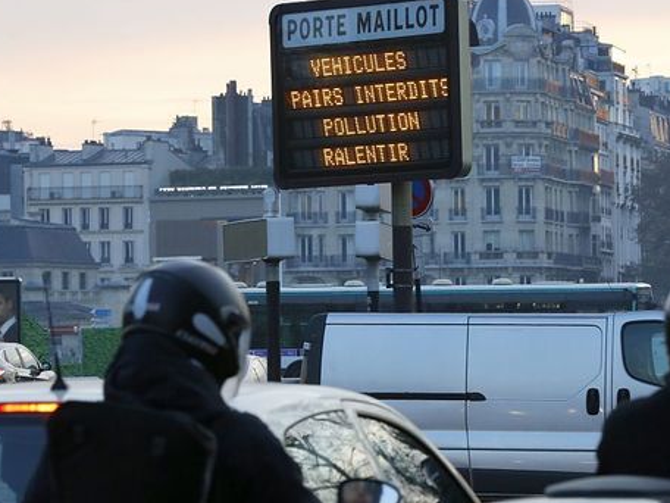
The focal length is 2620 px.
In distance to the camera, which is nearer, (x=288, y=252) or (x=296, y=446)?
(x=296, y=446)

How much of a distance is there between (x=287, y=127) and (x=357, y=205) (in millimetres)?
1699

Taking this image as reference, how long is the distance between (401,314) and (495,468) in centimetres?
161

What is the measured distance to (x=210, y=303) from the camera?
5942 millimetres

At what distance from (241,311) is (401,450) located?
1148 mm

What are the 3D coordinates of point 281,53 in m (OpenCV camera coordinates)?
(-0.45, -1.66, 22.02)

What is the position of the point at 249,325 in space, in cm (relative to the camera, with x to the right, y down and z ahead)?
(-20, 17, 602)

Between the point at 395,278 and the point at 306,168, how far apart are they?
1210 millimetres

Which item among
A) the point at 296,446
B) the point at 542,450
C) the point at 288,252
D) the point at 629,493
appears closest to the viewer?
the point at 629,493

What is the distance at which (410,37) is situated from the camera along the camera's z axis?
70.2 ft

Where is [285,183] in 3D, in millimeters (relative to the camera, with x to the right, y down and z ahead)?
(-413, -574, 22038)

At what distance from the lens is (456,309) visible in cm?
5801

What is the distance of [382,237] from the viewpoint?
2292 cm

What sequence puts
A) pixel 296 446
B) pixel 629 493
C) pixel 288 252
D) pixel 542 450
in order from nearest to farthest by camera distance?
1. pixel 629 493
2. pixel 296 446
3. pixel 542 450
4. pixel 288 252

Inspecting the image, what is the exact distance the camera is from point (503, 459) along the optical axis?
19.7 metres

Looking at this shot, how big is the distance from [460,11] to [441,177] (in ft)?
4.68

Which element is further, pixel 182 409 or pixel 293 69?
pixel 293 69

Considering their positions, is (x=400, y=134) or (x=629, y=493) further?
(x=400, y=134)

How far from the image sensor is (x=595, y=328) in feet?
66.5

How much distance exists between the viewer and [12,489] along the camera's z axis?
6809mm

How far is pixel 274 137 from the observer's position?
21.8 m

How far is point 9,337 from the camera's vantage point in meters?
65.6

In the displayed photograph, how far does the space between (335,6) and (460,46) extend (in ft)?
4.10
